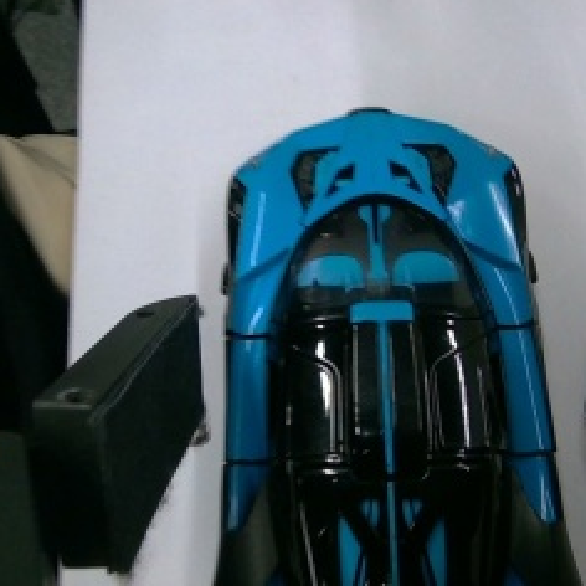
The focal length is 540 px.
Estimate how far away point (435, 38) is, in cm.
16.3
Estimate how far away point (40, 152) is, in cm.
27.9
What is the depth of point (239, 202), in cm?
12.2
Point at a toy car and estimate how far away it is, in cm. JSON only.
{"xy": [391, 485], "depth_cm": 7.4}
